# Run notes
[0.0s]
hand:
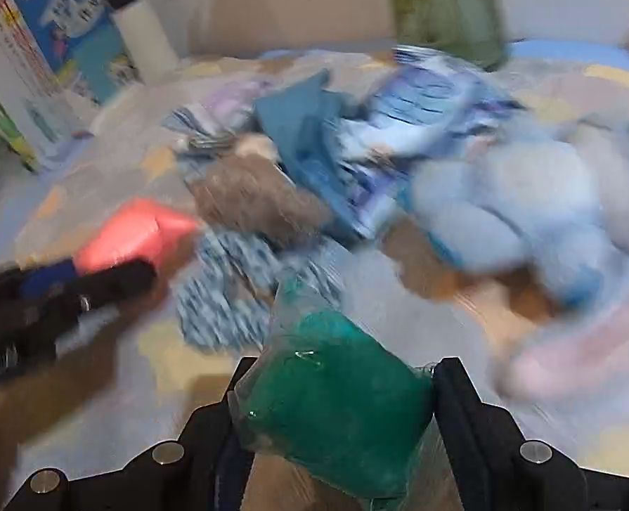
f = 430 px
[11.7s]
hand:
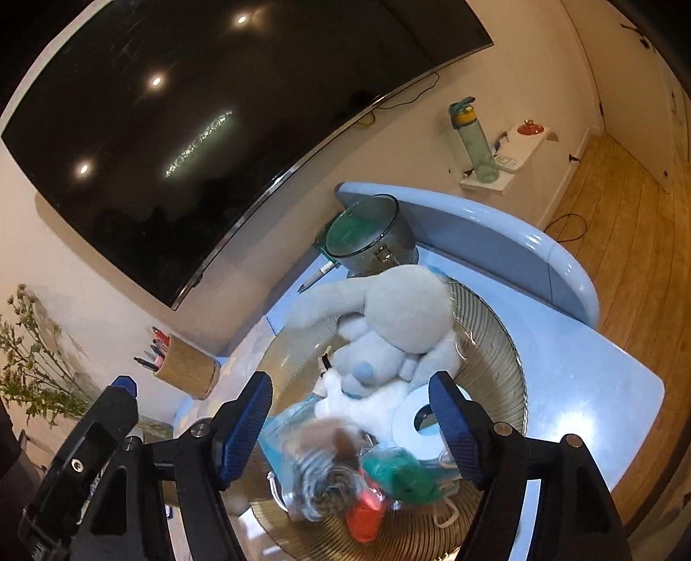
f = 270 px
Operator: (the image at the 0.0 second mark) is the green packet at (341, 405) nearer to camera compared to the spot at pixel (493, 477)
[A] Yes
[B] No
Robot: [B] No
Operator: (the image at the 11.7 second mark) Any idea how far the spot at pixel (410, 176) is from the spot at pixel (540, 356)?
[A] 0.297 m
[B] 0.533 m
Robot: [B] 0.533 m
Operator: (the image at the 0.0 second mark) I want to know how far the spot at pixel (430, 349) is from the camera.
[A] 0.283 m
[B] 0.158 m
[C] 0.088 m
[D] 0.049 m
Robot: [B] 0.158 m
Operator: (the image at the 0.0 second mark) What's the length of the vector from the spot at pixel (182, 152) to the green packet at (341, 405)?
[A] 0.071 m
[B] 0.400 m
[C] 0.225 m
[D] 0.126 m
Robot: [C] 0.225 m
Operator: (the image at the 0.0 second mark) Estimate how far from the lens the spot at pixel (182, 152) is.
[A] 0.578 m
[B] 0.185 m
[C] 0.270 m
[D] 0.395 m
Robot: [C] 0.270 m
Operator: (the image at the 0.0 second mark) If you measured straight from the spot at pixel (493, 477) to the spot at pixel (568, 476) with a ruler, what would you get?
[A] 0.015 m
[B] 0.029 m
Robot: [A] 0.015 m
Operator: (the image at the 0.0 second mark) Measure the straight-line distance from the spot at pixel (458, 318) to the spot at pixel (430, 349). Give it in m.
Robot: 0.017 m
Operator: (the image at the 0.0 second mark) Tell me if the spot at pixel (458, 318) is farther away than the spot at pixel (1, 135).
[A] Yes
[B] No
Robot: [B] No
